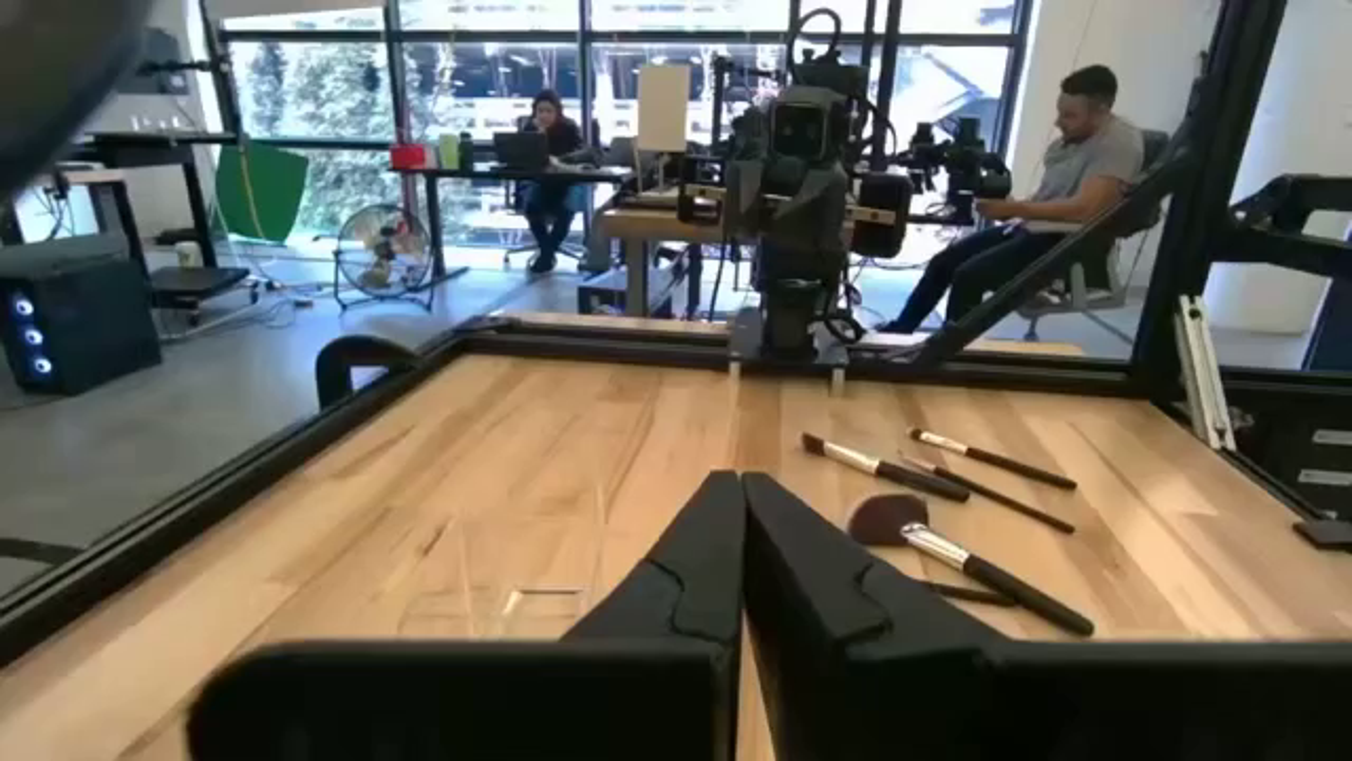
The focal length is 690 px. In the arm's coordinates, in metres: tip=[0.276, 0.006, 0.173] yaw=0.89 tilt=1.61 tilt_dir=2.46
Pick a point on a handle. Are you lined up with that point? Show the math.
Handle: at (979, 567)
Spot straight below the gripper: below the picture
Error right in the picture ≈ 0.164 m
Error up in the picture ≈ 0.258 m
Picture right, in the arm's axes = (cos(yaw), sin(yaw)) = (cos(0.89), sin(0.89)) = (0.629, 0.777)
Picture up, in the arm's axes = (-sin(yaw), cos(yaw)) = (-0.777, 0.629)
Move = error right * picture right + error up * picture up = 0.164 * (0.629, 0.777) + 0.258 * (-0.777, 0.629) = (-0.097, 0.290) m
New position = tip + move = (0.276, 0.006) + (-0.097, 0.290) = (0.179, 0.296) m
Length of the move = sqrt((-0.097)^2 + 0.290^2) = 0.306 m
Lined up (within 0.02 m)? 0.306 >= 0.02, so no
